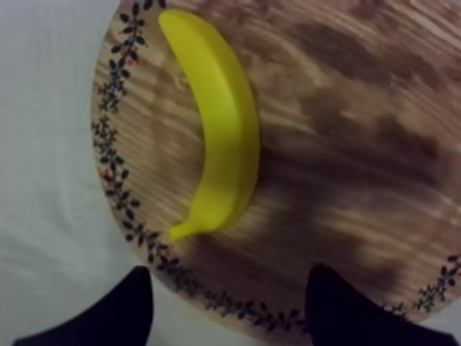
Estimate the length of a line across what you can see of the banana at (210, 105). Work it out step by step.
Actual span ≈ 13.7 cm
Endpoints: (206, 22), (216, 229)
Apparent span = sqrt((216 - 206)^2 + (229 - 22)^2) = 207 px
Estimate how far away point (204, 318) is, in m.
0.308
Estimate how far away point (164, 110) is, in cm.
25.5
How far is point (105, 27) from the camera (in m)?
0.259
